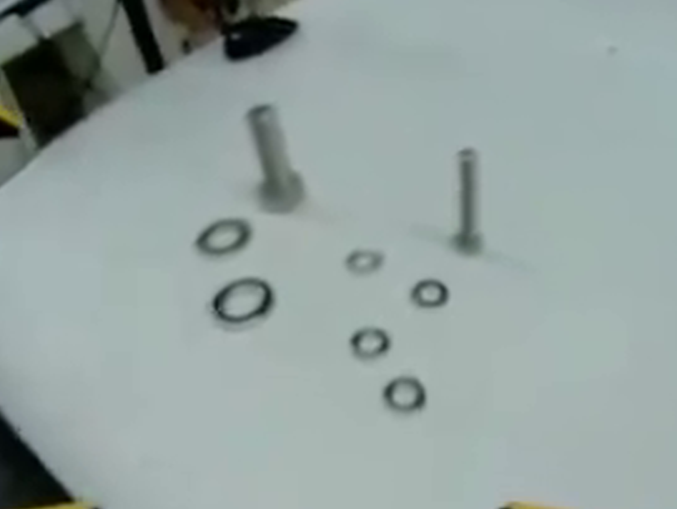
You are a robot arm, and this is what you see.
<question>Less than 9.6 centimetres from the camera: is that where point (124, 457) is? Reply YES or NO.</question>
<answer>NO</answer>
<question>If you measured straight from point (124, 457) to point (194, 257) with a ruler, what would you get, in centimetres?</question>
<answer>roughly 14.0 centimetres</answer>
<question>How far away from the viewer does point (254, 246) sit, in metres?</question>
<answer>Point (254, 246) sits about 0.325 metres away.</answer>
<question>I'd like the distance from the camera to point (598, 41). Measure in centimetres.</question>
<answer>Estimated at 51.5 centimetres.</answer>
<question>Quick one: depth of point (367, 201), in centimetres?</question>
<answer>Its depth is about 34.2 centimetres.</answer>
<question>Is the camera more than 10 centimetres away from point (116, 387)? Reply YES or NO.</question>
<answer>YES</answer>
